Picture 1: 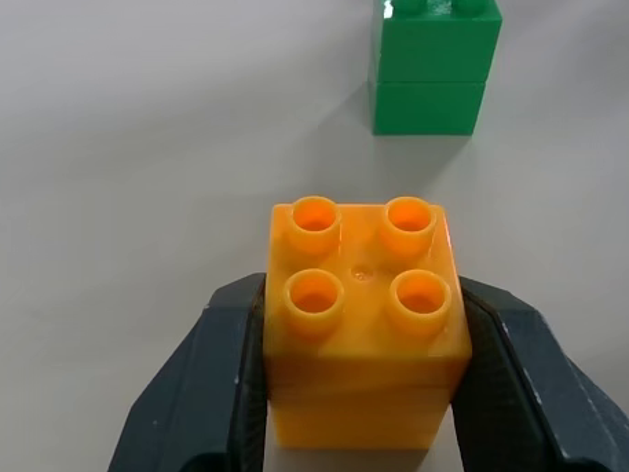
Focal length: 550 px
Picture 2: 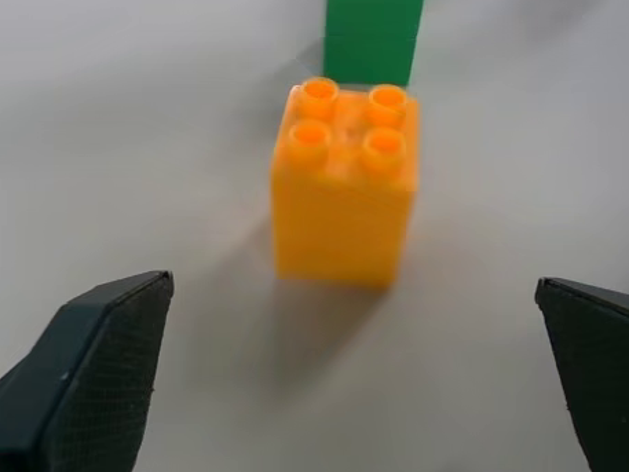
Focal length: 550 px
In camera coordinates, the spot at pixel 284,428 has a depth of 0.113 m.
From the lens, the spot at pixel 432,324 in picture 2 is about 0.130 m away.
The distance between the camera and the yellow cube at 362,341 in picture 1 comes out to 0.078 m.
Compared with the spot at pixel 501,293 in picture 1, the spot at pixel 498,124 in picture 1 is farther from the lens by 0.094 m.
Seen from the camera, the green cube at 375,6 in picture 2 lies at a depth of 0.179 m.
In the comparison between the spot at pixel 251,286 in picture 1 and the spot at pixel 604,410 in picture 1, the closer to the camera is the spot at pixel 604,410 in picture 1.
